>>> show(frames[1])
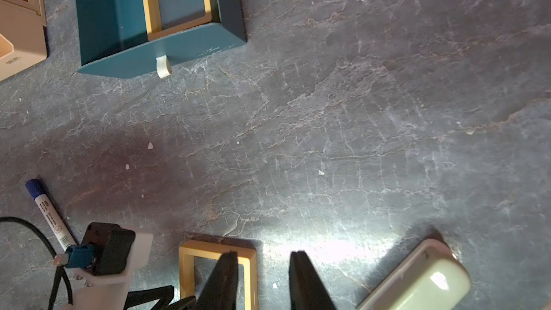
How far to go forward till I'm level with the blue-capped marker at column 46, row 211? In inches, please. About 8.8in, forward only.
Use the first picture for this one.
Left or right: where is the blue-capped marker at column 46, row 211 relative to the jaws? Left, as far as I can tell.
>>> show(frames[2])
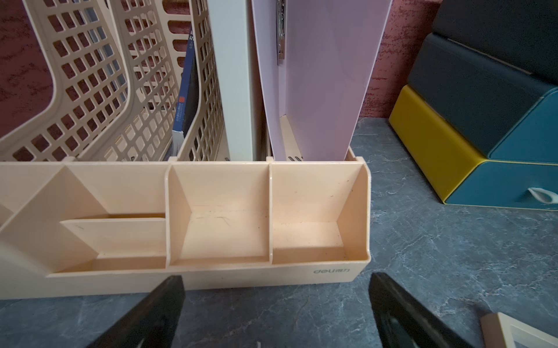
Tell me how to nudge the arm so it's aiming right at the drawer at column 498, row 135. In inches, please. Just 9.3in right and 1.1in up.
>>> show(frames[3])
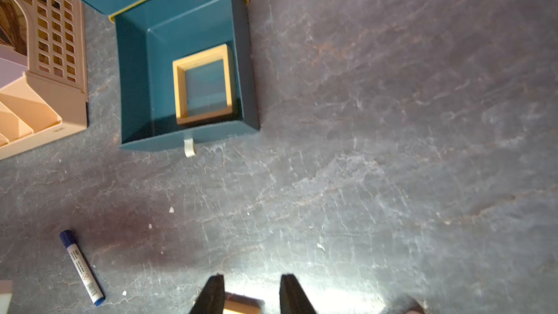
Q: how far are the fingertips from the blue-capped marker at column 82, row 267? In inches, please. I estimate 16.9in.
